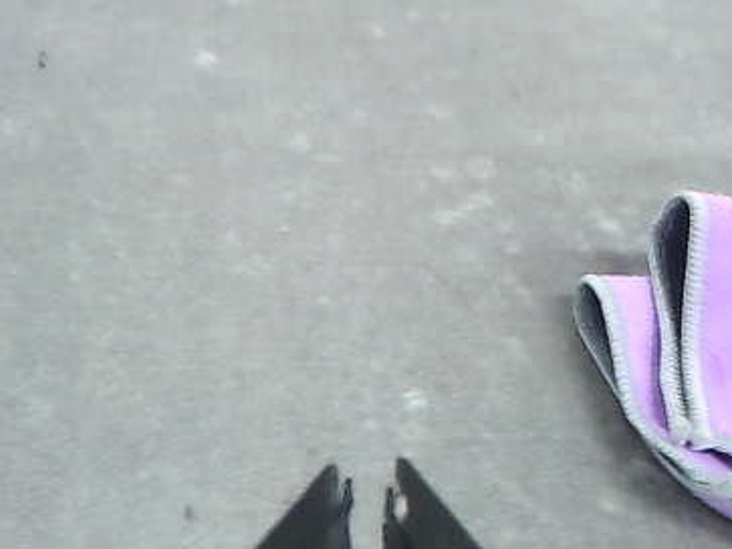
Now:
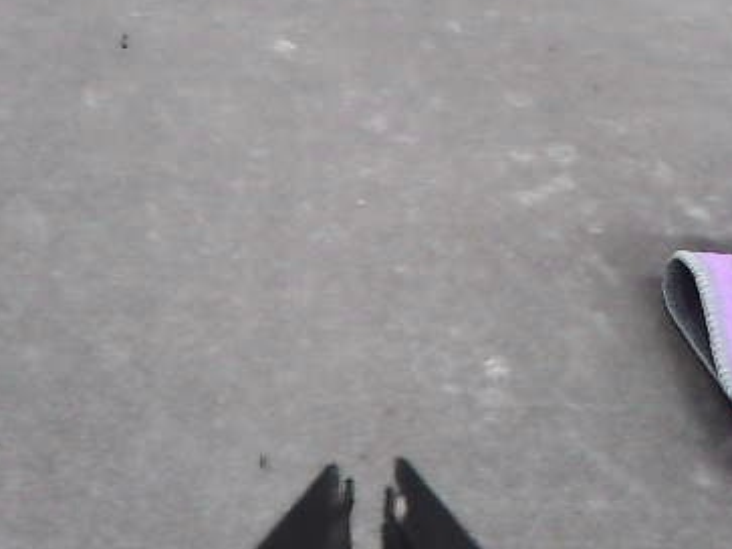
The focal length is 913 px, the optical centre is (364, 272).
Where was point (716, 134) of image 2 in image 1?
[630, 140]
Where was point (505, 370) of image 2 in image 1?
[423, 402]
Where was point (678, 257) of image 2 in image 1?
[586, 281]
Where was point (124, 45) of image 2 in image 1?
[41, 64]
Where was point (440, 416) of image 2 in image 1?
[361, 454]
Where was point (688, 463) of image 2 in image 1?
[594, 488]
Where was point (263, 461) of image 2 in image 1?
[188, 512]
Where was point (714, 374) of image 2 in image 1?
[619, 399]
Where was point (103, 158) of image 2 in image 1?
[23, 192]
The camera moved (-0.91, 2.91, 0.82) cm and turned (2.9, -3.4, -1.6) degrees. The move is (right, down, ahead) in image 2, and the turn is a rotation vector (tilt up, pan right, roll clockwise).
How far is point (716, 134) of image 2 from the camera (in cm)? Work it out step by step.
In image 1: (630, 140)
Lens distortion: small
Corrected for the turn = (630, 140) rotated by (-2.9, 3.4, 1.6) degrees = (691, 193)
Shift in y = 193 − 134 = 59 px
Pixels from centre = 193 − 272 = -79 px
Depth = (focal length × move down − pixels from centre × move ahead) / shift = (913 × 2.91 − (-79) × 0.82) / 59 = (2656.83 − (-64.78)) / 59 = 2721.61 / 59 = 46.1 cm
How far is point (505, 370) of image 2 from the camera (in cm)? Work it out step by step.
In image 1: (423, 402)
Lens distortion: small
Corrected for the turn = (423, 402) rotated by (-2.9, 3.4, 1.6) degrees = (474, 453)
Shift in y = 453 − 370 = 83 px
Pixels from centre = 453 − 272 = 181 px
Depth = (focal length × move down − pixels from centre × move ahead) / shift = (913 × 2.91 − 181 × 0.82) / 83 = (2656.83 − 148.42) / 83 = 2508.41 / 83 = 30.2 cm
